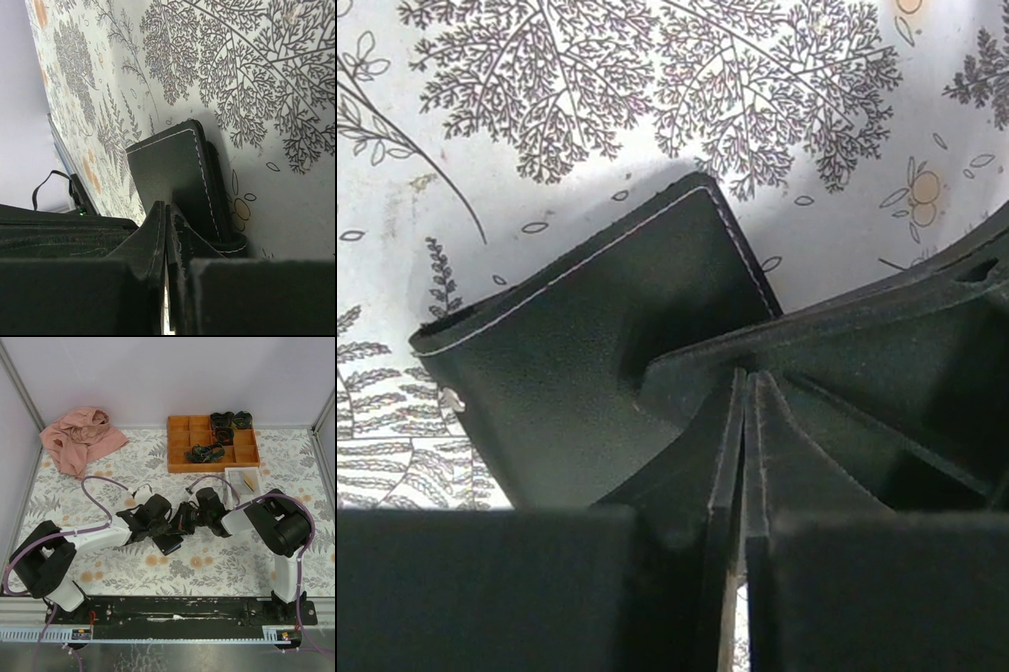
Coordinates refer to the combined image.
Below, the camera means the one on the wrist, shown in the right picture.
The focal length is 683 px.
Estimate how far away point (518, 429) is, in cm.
16.0
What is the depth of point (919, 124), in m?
0.194
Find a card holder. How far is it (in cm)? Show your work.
Location: (574, 333)
Edges: (471, 436), (759, 270)
Span in the image = sqrt((759 - 471)**2 + (436 - 270)**2) = 332 px
Physical span ~ 8.0 cm
Depth = focal length * physical span / span in the image = 683 * 8.0 / 332 = 16.5 cm
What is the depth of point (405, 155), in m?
0.142
